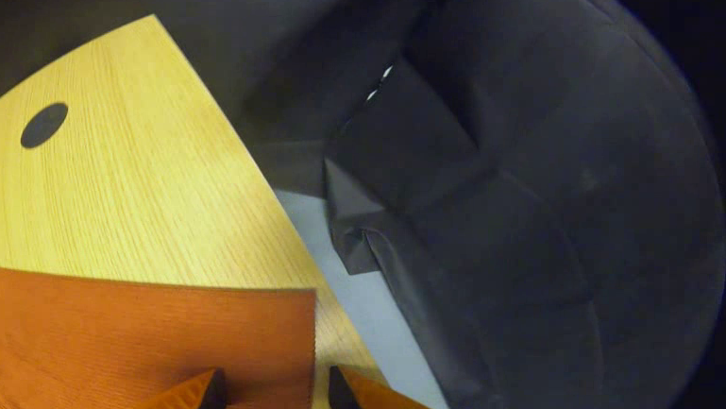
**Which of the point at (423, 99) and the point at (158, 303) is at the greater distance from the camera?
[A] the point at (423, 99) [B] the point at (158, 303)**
[A]

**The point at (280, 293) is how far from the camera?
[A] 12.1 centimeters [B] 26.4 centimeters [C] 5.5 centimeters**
[A]

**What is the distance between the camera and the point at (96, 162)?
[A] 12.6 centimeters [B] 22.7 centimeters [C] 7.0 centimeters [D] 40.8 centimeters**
[A]

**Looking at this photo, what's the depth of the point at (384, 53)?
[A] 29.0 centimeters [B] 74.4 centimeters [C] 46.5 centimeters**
[C]

